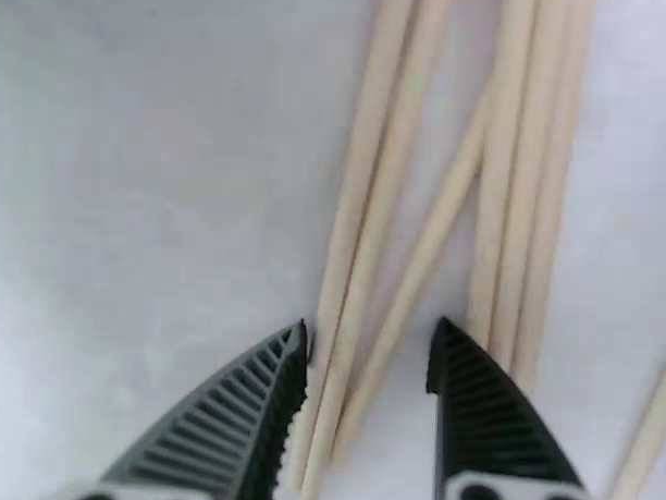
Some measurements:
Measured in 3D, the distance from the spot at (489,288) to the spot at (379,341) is 0.032 meters.
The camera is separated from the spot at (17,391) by 0.138 meters.
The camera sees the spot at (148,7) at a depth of 0.095 meters.
